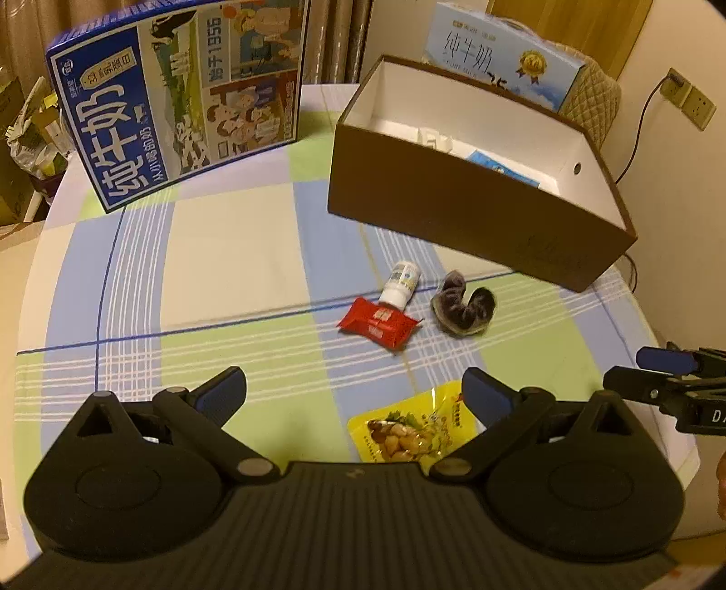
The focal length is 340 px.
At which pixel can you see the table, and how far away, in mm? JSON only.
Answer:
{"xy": [236, 254], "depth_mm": 326}

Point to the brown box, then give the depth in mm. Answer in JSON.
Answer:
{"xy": [477, 222], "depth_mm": 325}

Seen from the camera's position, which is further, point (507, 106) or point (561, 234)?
point (507, 106)

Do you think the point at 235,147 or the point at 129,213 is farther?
the point at 235,147

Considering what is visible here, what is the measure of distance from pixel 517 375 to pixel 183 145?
1.425ft

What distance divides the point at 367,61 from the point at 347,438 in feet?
4.50

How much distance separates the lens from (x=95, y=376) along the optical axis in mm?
236

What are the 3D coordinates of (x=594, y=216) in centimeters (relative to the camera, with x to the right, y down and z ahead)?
(23.5, -7.4, 26.8)

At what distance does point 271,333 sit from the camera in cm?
29.0

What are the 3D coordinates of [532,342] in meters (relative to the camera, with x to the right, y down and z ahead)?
(0.187, 0.053, 0.324)

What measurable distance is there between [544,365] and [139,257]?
439 millimetres

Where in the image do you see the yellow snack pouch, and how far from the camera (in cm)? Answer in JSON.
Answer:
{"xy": [411, 429], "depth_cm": 25.0}

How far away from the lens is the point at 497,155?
49.1 cm

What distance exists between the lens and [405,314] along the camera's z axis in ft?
1.05

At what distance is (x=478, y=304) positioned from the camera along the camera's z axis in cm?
29.6

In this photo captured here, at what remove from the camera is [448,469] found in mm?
60

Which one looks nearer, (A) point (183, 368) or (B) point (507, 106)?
(A) point (183, 368)

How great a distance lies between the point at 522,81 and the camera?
1.416 feet

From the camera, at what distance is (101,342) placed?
9.94 inches

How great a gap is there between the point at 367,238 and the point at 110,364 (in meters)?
0.29
